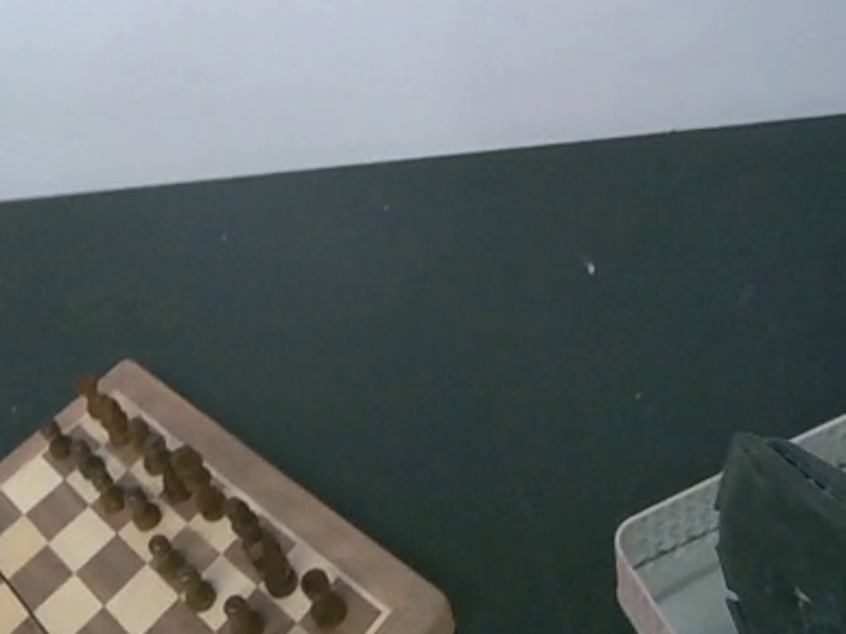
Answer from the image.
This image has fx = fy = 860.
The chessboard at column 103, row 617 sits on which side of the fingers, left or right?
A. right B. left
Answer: B
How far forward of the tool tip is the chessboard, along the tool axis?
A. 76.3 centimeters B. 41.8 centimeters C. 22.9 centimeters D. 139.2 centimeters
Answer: C
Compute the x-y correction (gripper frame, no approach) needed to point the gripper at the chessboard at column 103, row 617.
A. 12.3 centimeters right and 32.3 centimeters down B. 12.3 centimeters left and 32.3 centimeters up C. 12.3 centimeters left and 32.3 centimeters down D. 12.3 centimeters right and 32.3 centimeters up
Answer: C
